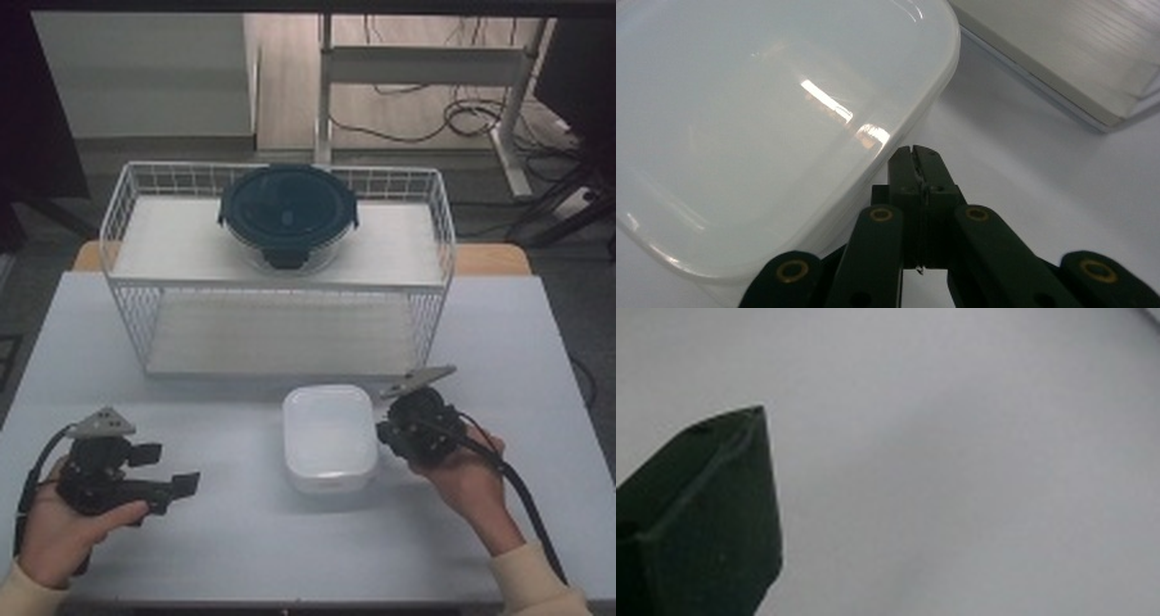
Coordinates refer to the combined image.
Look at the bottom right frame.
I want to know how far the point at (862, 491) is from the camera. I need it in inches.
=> 7.1 inches
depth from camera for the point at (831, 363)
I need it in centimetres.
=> 19.6 centimetres
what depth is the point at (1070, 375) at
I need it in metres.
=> 0.214 metres
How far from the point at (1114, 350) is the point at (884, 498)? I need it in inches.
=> 3.9 inches
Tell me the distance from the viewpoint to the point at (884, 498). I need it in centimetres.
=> 18.1 centimetres
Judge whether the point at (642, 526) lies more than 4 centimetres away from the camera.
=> yes
